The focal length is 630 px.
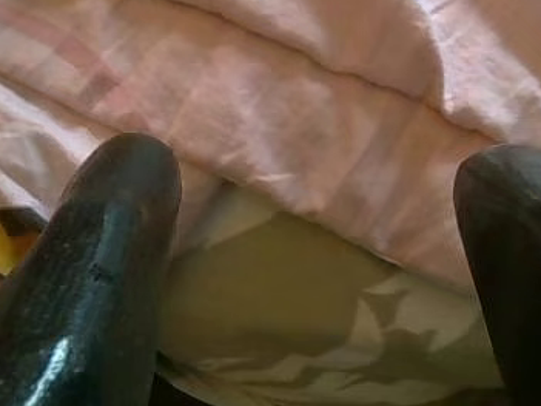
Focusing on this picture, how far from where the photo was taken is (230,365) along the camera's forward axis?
0.292m

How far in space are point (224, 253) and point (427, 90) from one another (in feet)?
0.327

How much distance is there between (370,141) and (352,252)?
0.044 metres

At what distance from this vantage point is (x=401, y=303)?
0.242 meters

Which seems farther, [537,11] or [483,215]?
[537,11]

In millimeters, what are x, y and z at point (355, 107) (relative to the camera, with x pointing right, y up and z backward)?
(30, 35, -221)

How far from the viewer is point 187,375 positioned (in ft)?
1.138

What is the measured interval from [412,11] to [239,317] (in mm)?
139

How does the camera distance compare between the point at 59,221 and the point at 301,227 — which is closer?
the point at 59,221

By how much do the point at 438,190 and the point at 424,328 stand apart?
0.191ft

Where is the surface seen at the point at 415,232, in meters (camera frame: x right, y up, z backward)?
(0.052, -0.010, -0.225)

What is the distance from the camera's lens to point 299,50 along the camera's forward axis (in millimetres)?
220

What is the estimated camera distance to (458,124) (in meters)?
0.215

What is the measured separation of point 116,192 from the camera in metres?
0.078

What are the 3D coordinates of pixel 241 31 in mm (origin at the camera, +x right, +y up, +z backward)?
(-11, 62, -221)

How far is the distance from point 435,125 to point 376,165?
25 millimetres

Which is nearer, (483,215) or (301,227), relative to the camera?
(483,215)

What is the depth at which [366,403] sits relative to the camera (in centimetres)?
29.8

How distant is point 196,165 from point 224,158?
1.0 centimetres

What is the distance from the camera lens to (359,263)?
0.785ft

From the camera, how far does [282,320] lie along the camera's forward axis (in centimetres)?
25.8
